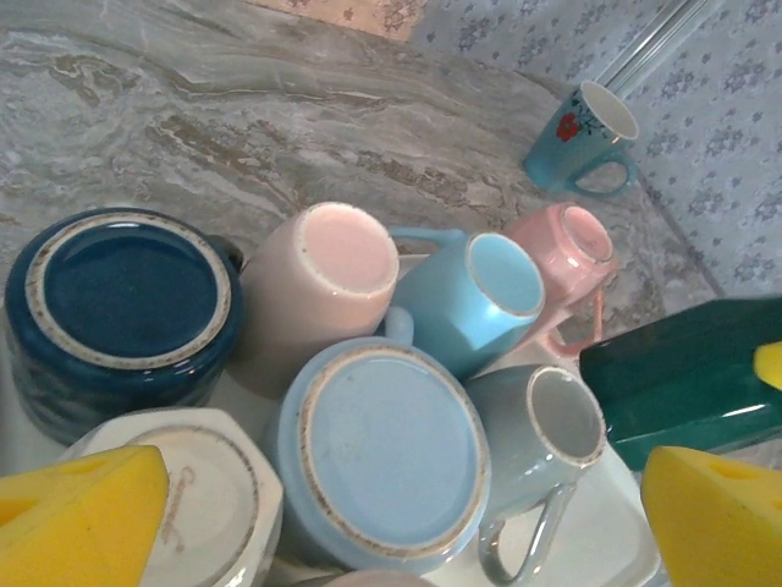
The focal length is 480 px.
Q1. Would getting the pale pink mug at 563,237 to the dark blue mug at 124,299 involve moving it closer to the camera or farther from the camera?
A1. closer

Q2. In the photo, does the dark blue mug at 124,299 lie right or left of the large light blue mug at 473,299?
A2. left

Q3. In the wrist camera image, does the pale pink mug at 563,237 need to be moved right or left to be at the dark blue mug at 124,299?
A3. left

